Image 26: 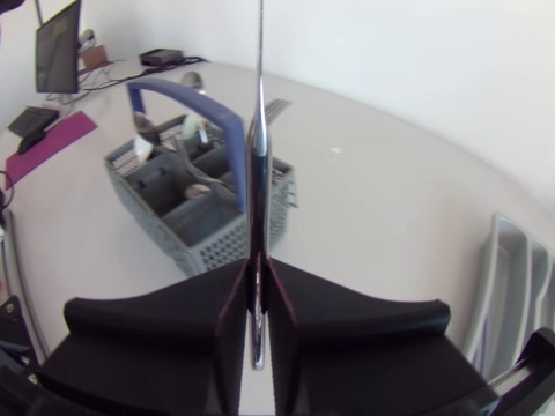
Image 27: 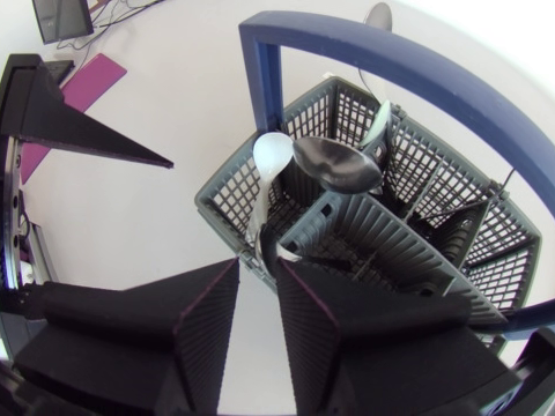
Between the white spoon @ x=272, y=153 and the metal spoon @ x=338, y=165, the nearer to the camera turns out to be the metal spoon.
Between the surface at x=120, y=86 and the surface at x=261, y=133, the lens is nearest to the surface at x=261, y=133.
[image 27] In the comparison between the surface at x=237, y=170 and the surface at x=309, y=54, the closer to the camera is the surface at x=237, y=170.
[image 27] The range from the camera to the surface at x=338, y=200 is 6.9 inches.
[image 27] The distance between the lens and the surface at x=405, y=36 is 15.1 inches.
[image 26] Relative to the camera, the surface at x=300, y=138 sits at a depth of 21.6 inches.
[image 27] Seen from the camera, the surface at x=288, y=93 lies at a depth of 13.7 inches.
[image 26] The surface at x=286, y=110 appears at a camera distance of 25.1 inches.
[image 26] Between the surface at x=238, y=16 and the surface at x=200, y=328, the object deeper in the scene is the surface at x=238, y=16.
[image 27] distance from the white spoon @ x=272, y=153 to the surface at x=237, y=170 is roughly 1.1 inches
